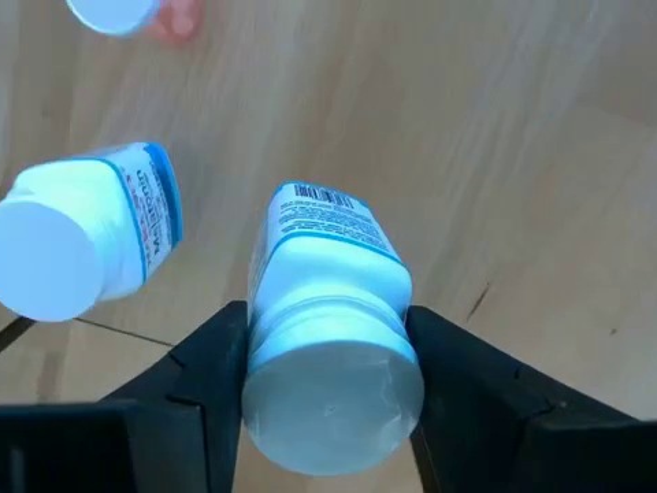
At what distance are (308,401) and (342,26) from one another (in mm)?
156

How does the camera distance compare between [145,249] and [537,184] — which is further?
[537,184]

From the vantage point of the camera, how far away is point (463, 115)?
0.647 ft

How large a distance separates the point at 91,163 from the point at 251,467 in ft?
0.863

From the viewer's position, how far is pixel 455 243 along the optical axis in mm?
216

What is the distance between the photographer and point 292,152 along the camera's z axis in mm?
200

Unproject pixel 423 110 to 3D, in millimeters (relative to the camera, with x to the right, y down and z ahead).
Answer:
(41, -59, 196)

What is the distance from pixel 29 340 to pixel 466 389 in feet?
1.003

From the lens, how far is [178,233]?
20.0 cm

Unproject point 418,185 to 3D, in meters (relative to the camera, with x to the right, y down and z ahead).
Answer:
(0.040, -0.028, 0.207)

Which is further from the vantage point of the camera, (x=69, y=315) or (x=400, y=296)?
(x=69, y=315)

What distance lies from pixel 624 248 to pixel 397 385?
0.797ft

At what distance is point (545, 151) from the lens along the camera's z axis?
24.8 centimetres

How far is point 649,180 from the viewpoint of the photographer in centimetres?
25.5

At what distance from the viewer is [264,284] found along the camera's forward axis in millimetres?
101

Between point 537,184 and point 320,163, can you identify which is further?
point 537,184

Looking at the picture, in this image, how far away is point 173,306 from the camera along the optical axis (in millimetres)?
223
